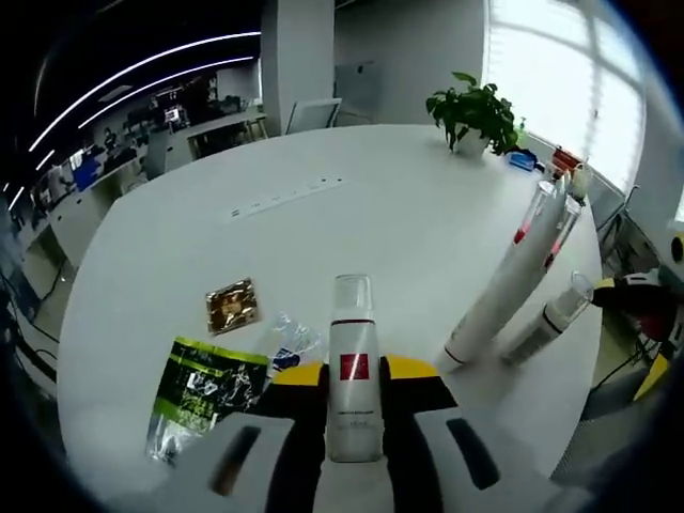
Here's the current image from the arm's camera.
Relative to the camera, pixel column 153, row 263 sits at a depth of 277 mm.
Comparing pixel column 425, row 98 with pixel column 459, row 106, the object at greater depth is pixel column 425, row 98.
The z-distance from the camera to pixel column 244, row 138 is 2558 mm.
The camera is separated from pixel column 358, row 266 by 284 mm.
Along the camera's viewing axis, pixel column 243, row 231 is 337 mm out.
